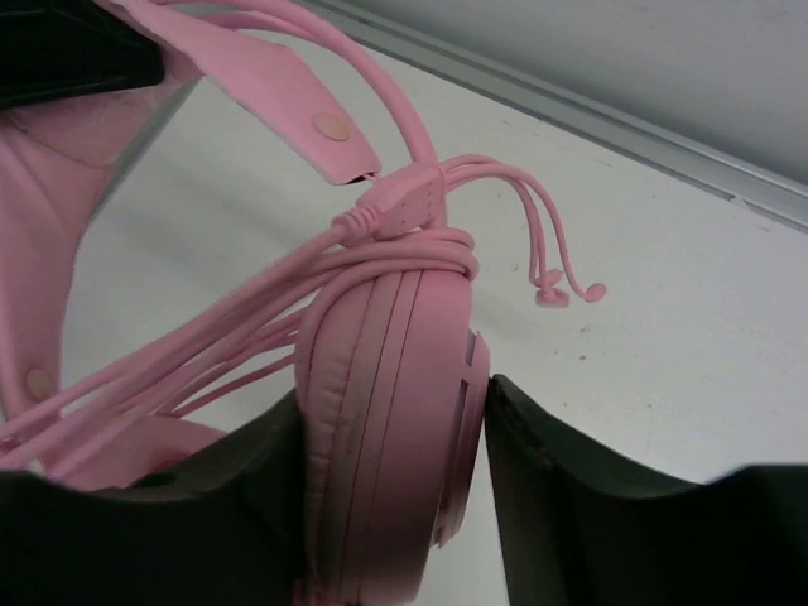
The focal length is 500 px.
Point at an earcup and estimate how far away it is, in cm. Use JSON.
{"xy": [397, 375], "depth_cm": 10.6}
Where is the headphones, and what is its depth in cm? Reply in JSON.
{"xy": [369, 303], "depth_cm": 11.2}
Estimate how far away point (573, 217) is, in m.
0.495
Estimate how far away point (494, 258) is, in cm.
49.8
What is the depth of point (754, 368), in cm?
43.3
